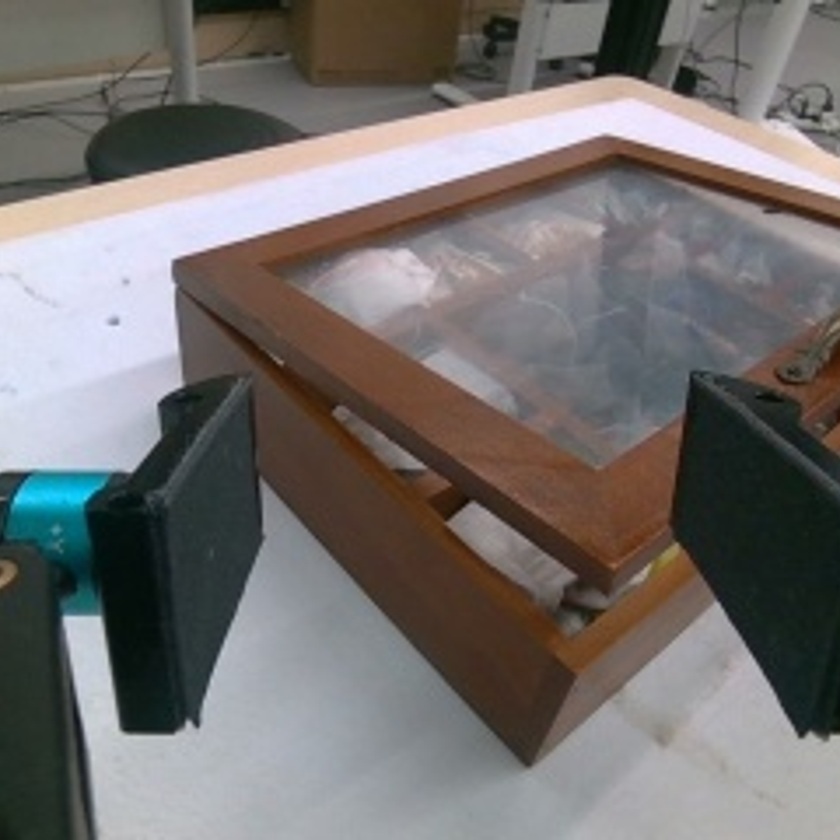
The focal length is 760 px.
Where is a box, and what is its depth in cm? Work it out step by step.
Location: (362, 43)
Endpoints: (292, 42), (456, 42)
Apparent size = 456 − 292 = 164 px
Actual size ≈ 56.7 cm
Depth = focal length × actual size / apparent size = 760 × 56.7 / 164 = 262.8 cm
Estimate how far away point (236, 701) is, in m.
0.21
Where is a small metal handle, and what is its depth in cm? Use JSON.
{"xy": [796, 376], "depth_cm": 23.4}
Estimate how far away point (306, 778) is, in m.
0.20
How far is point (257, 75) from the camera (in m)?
2.60
